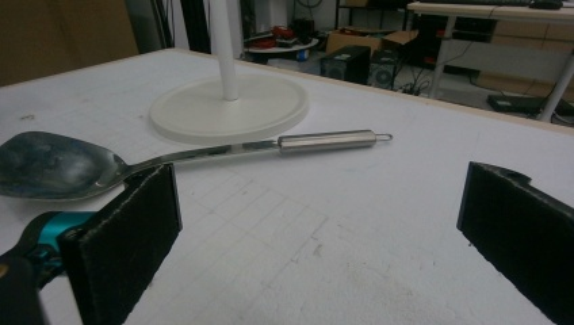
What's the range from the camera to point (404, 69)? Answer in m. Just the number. 2.475
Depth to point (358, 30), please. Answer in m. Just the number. 2.752
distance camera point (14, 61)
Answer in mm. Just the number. 1412
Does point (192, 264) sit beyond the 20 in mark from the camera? No
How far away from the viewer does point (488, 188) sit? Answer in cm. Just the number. 8.0
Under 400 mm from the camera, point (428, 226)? Yes
